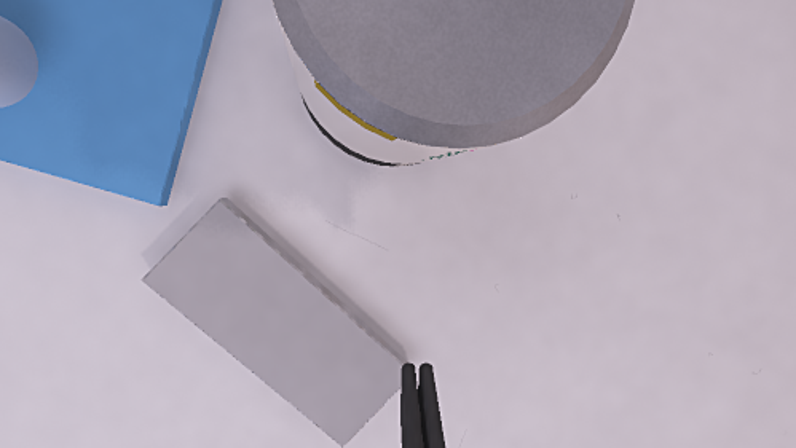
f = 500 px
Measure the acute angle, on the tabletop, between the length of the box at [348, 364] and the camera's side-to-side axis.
About 45 deg
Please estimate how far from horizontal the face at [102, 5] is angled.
About 0 deg
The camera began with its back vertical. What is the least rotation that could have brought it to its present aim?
About 81 deg
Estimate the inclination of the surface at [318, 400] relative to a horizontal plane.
About 0 deg
